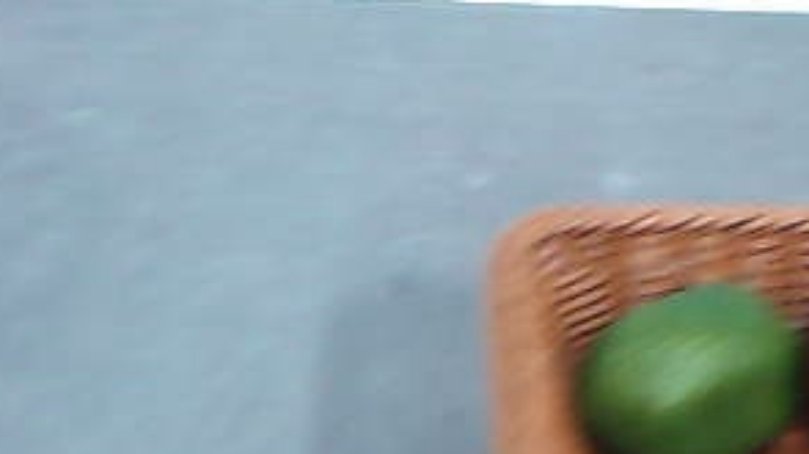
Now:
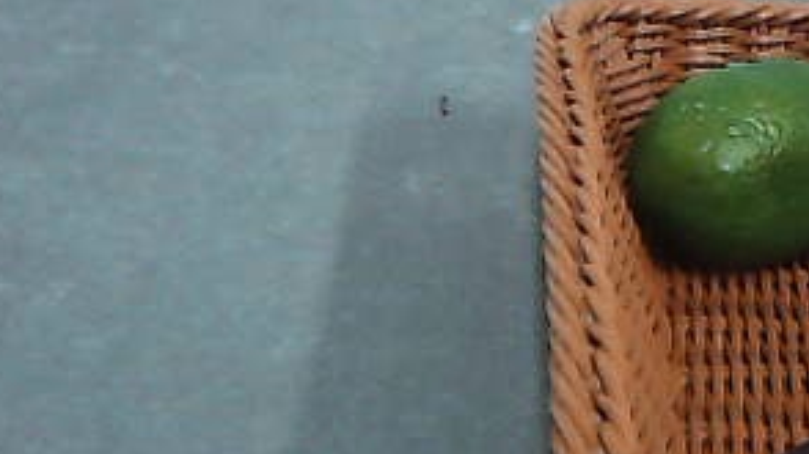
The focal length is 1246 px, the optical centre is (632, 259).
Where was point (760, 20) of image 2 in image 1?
[699, 226]
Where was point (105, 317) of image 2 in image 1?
out of view
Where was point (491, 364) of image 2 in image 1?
out of view
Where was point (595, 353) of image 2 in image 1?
out of view
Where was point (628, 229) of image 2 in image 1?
out of view
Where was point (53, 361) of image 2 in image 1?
out of view
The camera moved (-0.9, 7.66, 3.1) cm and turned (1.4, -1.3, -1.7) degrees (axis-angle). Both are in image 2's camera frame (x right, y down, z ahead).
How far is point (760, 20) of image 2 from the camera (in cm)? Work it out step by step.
In image 1: (699, 226)
Lens distortion: small
Corrected for the turn = (699, 226) rotated by (-1.4, 1.3, 1.7) degrees = (728, 259)
Parallax in y = 259 - 20 = 239 px
Pixels from centre = 259 - 259 = 0 px
Depth = (focal length · move down - pixels from centre · move ahead) / parallax = (1246 · 7.66 - 0 · 3.1) / 239 = (9544.36 - 0) / 239 = 9544.36 / 239 = 39.9 cm
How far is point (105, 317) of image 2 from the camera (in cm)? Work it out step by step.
In image 1: out of view, so can't triangulate
Estimated depth ≈ 34.0 cm
